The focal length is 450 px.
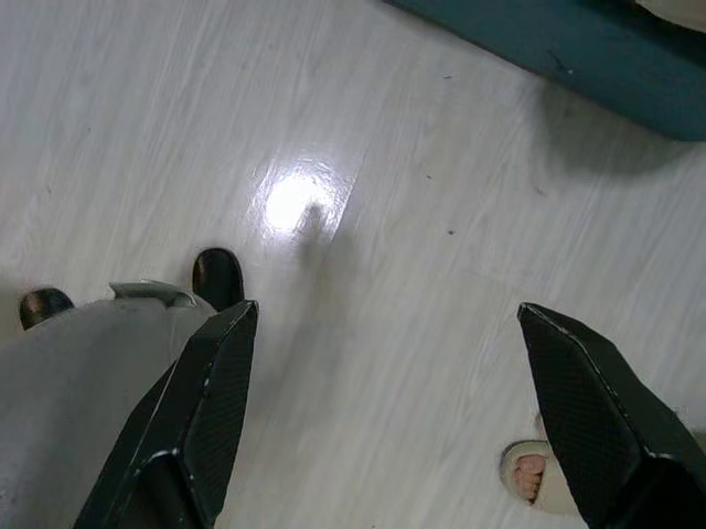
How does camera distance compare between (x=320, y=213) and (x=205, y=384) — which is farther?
(x=320, y=213)

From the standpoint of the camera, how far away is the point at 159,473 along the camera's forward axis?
0.07 m

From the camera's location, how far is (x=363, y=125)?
62.6cm

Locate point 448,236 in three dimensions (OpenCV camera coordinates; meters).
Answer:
(0.138, -0.034, 0.651)

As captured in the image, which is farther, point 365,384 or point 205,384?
point 365,384

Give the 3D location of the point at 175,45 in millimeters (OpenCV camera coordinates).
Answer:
(-244, -294, 611)

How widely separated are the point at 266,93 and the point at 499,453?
0.63 m

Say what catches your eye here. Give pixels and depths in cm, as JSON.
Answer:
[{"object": "sandal", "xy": [533, 476], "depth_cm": 66.2}]

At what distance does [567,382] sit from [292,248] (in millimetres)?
560

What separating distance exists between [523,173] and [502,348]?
0.26m

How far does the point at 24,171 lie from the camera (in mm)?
606

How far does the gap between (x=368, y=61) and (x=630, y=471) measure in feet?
2.06

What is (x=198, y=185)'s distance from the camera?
0.63m

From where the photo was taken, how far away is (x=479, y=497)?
0.69 meters

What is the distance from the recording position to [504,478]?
2.217 ft

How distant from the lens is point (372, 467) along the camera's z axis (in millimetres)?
668

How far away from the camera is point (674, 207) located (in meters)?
0.67
